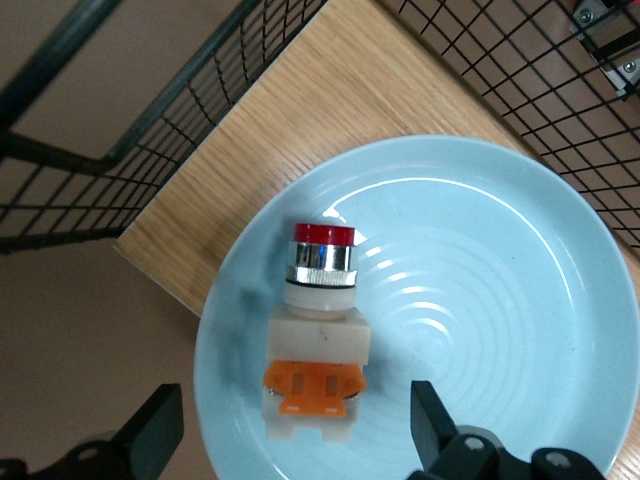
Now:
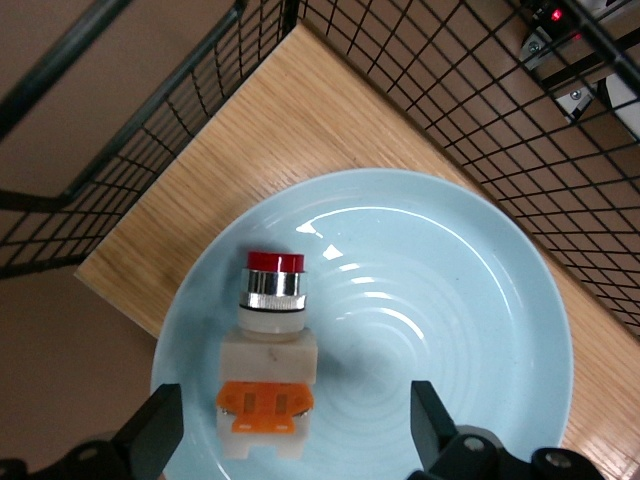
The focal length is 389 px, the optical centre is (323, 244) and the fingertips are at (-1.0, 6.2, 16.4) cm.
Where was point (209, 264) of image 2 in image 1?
[253, 237]
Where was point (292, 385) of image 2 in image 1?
[343, 366]
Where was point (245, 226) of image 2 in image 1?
[291, 197]
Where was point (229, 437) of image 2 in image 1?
[276, 418]
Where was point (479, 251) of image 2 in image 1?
[539, 228]
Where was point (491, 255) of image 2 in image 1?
[553, 232]
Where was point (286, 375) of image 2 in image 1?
[337, 355]
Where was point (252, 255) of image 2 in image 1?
[300, 227]
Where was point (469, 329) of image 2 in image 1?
[524, 313]
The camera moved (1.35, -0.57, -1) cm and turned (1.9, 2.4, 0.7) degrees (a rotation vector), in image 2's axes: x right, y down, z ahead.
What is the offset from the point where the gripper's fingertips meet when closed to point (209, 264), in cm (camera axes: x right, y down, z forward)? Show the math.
In image 1: (253, 237)
Lens distortion: small
Corrected for the turn = (253, 237) rotated by (-1.9, -2.4, -0.7) degrees = (236, 251)
Parallax in x = 236 - 209 = 27 px
Pixels from centre = 236 - 323 = -87 px
Depth = (focal length * move right - pixels from centre * move ahead) / parallax = (389 * 1.35 - (-87) * (-1)) / 27 = (525.15 - 87) / 27 = 438.15 / 27 = 16.2 cm
Right of the camera = (x - centre x) * depth / focal length = (209 - 323) * 16.2 / 389 = -4.7 cm
Down from the camera = (y - centre y) * depth / focal length = (264 - 244) * 16.2 / 389 = 0.8 cm
Offset = (right, down, depth) - fingertips = (-4.7, 0.8, 16.2) - (-1.0, 6.2, 16.4) = (-3.7, -5.4, -0.2) cm
Would the fingertips close on that exact spot? no
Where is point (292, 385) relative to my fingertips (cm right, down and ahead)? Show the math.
In image 1: (343, 366)
Lens distortion: small
Corrected for the turn = (343, 366) rotated by (-1.9, -2.4, -0.7) degrees = (328, 380)
Parallax in x = 328 - 292 = 36 px
Pixels from centre = 328 - 323 = 5 px
Depth = (focal length * move right - pixels from centre * move ahead) / parallax = (389 * 1.35 - 5 * (-1)) / 36 = (525.15 - (-5)) / 36 = 530.15 / 36 = 14.7 cm
Right of the camera = (x - centre x) * depth / focal length = (292 - 323) * 14.7 / 389 = -1.2 cm
Down from the camera = (y - centre y) * depth / focal length = (385 - 244) * 14.7 / 389 = 5.3 cm
Offset = (right, down, depth) - fingertips = (-1.2, 5.3, 14.7) - (-1.0, 6.2, 16.4) = (-0.2, -0.9, -1.7) cm
Would the fingertips close on that exact spot? yes
